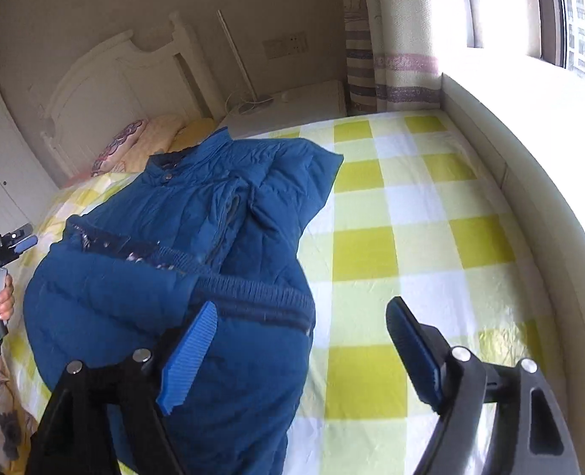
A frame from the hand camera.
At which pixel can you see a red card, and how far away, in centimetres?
I don't see a red card.
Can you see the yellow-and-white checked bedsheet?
Yes
